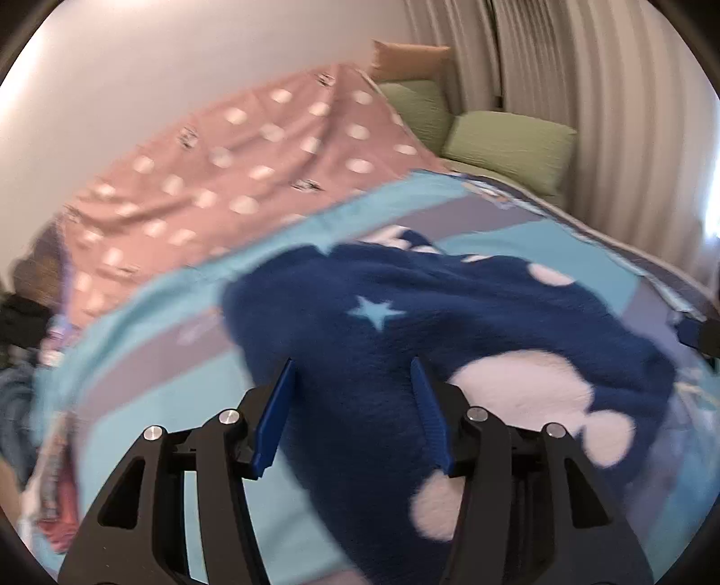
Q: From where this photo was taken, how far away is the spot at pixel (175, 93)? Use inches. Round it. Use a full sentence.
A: From where the picture was taken, the spot at pixel (175, 93) is about 28 inches away.
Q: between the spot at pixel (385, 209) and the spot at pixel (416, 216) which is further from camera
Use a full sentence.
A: From the camera's viewpoint, the farther of the spot at pixel (385, 209) and the spot at pixel (416, 216) is the spot at pixel (385, 209).
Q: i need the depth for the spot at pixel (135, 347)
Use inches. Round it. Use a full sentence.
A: Seen from the camera, the spot at pixel (135, 347) lies at a depth of 14 inches.
